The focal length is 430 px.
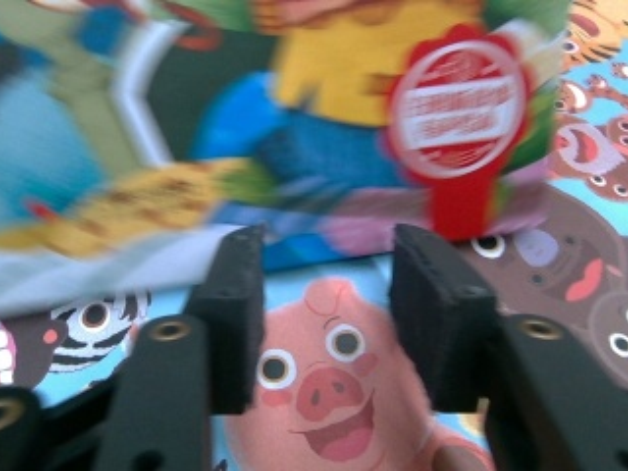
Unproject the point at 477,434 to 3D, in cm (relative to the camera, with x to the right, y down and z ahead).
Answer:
(3.6, 4.5, 9.7)

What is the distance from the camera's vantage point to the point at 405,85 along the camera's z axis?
98mm

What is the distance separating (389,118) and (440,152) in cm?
1.6

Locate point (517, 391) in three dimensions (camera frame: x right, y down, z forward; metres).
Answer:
(0.028, 0.021, 0.060)

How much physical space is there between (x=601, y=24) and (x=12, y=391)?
0.738 feet

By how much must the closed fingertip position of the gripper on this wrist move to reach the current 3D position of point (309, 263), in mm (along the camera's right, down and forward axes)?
(-5, 1, 4)

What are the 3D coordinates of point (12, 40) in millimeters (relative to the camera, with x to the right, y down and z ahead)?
(-60, -39, 82)

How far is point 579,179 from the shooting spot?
5.30 inches

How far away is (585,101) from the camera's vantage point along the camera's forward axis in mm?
153

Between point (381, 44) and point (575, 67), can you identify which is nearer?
point (381, 44)

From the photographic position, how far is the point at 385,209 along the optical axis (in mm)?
112

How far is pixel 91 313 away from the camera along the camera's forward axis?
0.109 metres

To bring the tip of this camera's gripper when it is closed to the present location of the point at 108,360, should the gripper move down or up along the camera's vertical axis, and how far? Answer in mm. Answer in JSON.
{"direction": "down", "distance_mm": 24}

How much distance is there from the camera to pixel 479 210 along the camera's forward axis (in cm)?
11.5

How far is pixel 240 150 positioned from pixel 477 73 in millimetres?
57

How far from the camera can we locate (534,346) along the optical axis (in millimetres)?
63

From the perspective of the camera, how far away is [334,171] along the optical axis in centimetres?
10.5

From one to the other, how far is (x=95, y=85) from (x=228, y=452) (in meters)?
0.085

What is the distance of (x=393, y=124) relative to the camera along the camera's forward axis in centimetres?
10.2

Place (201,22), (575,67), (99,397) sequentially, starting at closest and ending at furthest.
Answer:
(99,397) < (201,22) < (575,67)

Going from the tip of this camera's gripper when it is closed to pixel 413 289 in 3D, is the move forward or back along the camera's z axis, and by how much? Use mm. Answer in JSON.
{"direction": "back", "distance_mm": 32}

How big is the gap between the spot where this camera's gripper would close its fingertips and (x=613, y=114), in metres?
0.116

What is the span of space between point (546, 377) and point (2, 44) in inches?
4.38

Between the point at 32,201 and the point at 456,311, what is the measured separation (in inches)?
3.73

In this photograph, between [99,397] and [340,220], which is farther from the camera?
[340,220]

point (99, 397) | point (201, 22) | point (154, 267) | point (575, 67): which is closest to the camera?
point (99, 397)
